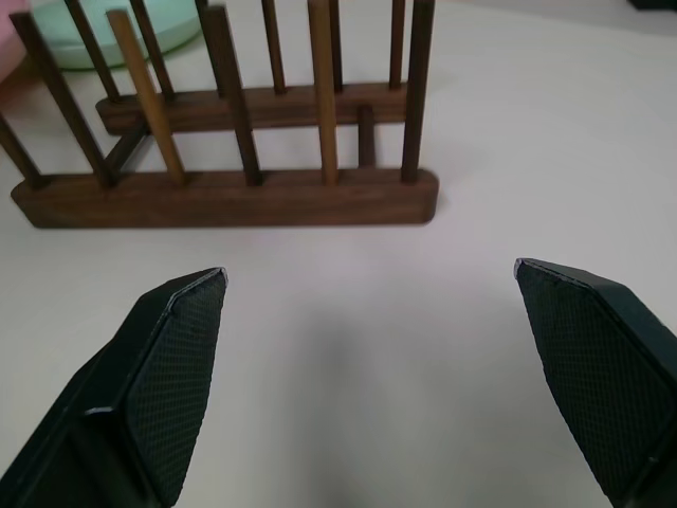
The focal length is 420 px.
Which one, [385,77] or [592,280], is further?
[385,77]

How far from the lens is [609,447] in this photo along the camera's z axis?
0.223ft

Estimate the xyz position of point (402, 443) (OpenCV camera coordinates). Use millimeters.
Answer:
(22, 60, 131)

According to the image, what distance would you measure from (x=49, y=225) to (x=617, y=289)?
0.251 meters

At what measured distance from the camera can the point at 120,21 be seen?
0.155 m

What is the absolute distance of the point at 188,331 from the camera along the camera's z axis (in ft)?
0.255

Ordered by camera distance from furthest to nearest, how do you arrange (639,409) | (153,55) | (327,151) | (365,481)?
(153,55)
(327,151)
(365,481)
(639,409)

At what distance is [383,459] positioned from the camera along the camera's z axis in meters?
0.129

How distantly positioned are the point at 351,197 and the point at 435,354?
0.082m

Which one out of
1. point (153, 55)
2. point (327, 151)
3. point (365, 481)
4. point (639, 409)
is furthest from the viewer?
point (153, 55)

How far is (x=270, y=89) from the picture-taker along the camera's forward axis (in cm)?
27.6

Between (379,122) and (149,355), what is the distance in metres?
0.243

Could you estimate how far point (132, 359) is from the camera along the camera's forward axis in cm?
6.2

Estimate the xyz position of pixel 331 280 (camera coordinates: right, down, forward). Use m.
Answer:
(-0.001, 0.011, 0.179)

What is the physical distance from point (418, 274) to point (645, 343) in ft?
0.382

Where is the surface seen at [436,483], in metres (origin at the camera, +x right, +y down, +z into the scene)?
(0.030, 0.066, 0.120)

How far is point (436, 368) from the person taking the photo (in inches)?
5.65

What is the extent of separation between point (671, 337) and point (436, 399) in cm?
8.3

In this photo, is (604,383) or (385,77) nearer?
(604,383)

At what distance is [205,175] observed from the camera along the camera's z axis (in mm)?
207

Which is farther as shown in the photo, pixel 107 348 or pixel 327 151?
pixel 327 151

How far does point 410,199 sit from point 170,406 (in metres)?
0.148

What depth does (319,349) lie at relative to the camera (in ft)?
0.506
